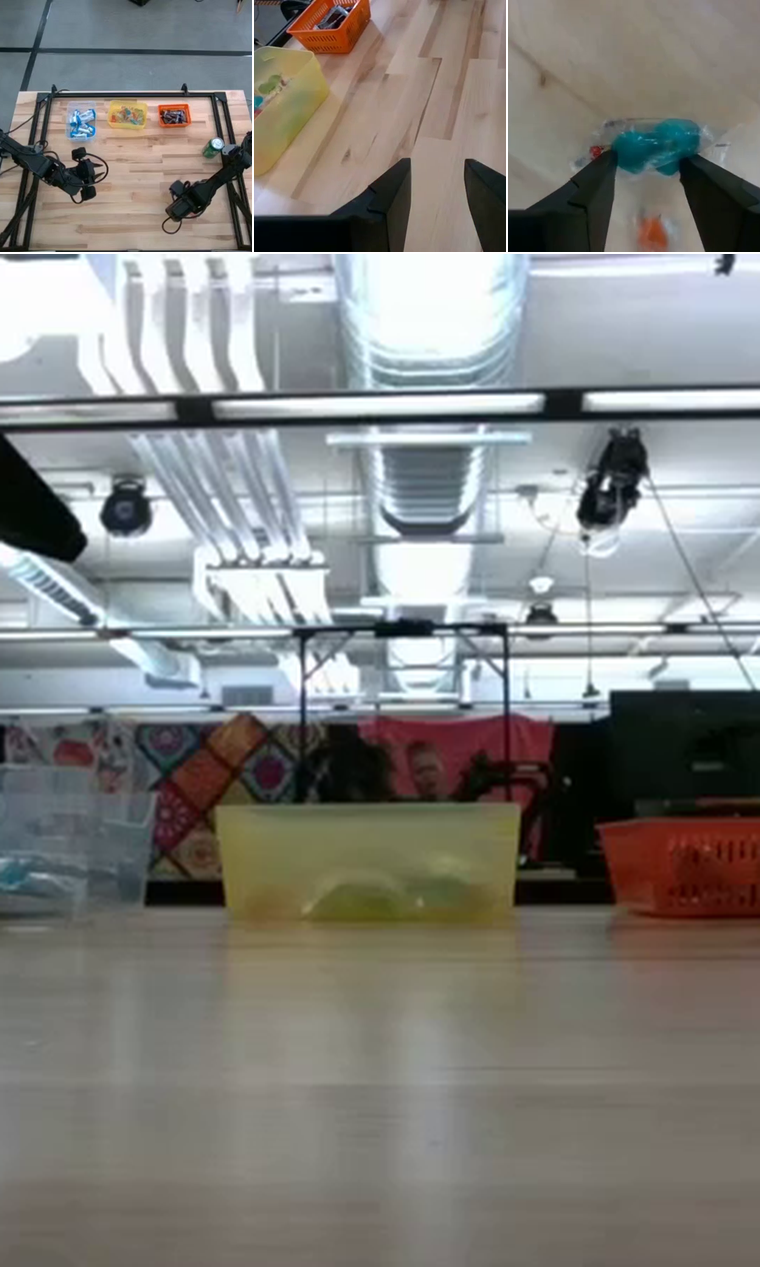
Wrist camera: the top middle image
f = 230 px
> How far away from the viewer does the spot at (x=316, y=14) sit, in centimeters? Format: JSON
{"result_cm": 49.7}
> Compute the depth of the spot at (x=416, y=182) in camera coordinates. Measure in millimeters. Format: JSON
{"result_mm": 253}
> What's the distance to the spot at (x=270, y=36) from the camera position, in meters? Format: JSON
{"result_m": 2.783}
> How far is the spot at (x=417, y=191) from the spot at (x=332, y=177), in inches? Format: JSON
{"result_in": 4.3}
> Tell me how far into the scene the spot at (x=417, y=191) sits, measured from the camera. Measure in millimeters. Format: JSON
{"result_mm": 247}
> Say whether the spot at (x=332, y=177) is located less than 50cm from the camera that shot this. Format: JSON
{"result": true}
